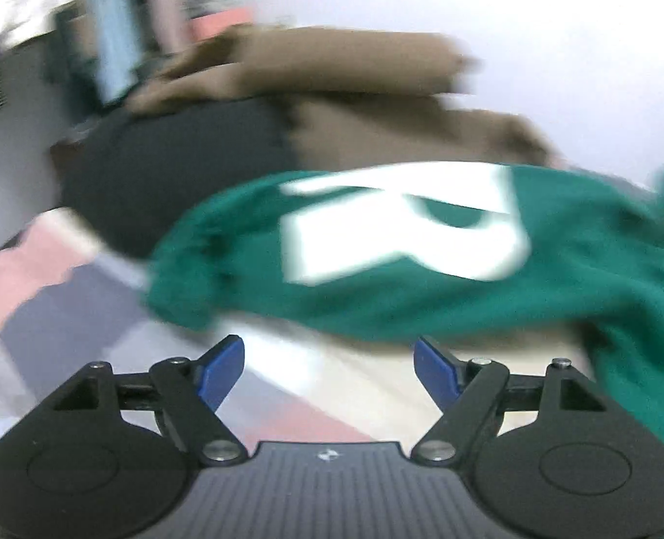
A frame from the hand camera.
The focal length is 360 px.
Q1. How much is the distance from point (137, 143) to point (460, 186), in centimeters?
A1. Straight-line distance, point (137, 143) to point (460, 186): 39 cm.

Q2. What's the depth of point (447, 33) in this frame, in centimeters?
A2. From where the picture was taken, point (447, 33) is about 120 cm away.

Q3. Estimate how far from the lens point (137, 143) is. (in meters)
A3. Along the camera's viewing axis, point (137, 143) is 0.40 m out.

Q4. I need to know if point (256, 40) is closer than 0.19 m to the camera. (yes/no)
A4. No.

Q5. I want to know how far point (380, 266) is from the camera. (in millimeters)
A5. From the lens, point (380, 266) is about 284 mm away.

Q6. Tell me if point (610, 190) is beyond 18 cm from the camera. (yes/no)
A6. Yes.

